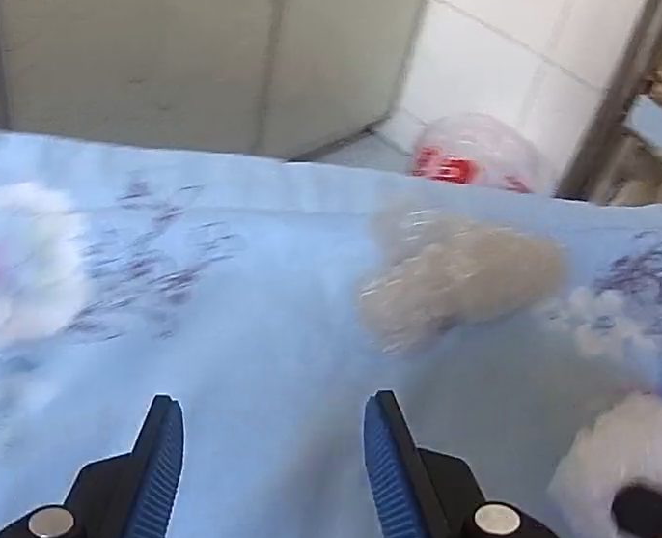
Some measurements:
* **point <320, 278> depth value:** 25.6 centimetres.
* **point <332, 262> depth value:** 26.3 centimetres.
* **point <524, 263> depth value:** 24.1 centimetres.
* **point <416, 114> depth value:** 115.4 centimetres.
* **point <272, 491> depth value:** 19.0 centimetres.
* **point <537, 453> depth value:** 22.6 centimetres.
